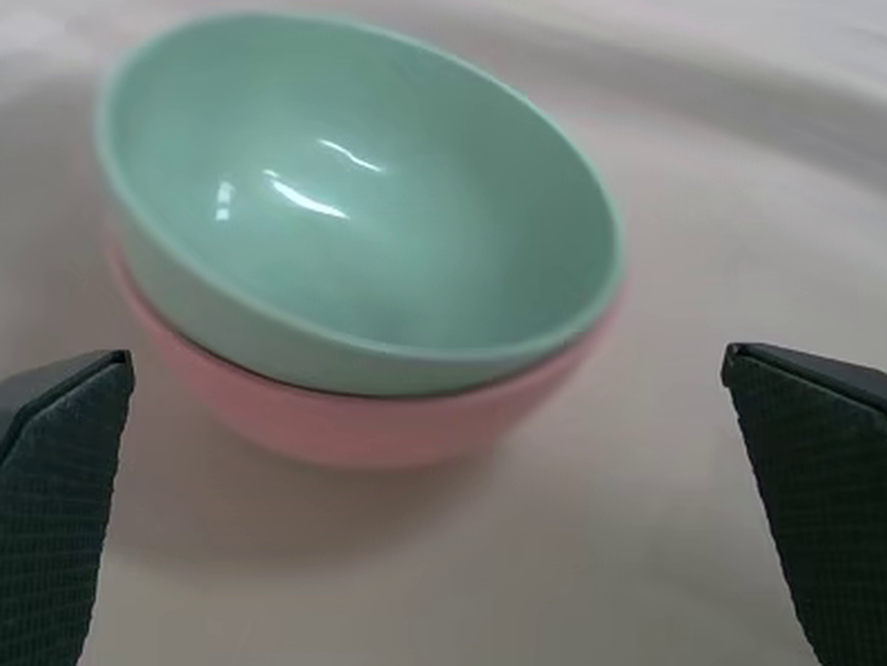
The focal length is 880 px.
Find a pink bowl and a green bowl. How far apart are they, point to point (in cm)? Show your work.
Pink bowl: at (301, 424), depth: about 19.1 cm
Green bowl: at (346, 212), depth: about 28.9 cm
Difference across the image: about 5.7 cm
Depth difference = 28.9 - 19.1 = 9.8 cm
Distance = sqrt(difference across the image^2 + depth difference^2) = sqrt(5.7^2 + 9.8^2) = 11.3 cm
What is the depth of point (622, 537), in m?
0.22
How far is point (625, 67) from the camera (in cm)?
40.6
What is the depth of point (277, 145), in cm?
27.9
